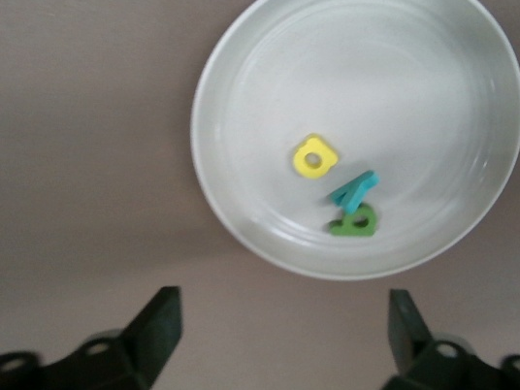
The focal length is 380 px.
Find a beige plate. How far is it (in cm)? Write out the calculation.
Location: (456, 54)
Edge pixels: (238, 240), (477, 1)
Span in the image = sqrt((477 - 238)^2 + (240 - 1)^2) = 338 px
Physical span ≈ 19.7 cm
Distance = focal length * physical span / span in the image = 380 * 19.7 / 338 = 22.1 cm
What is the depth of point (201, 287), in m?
0.290
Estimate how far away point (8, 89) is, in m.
0.223
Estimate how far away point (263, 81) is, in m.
0.223
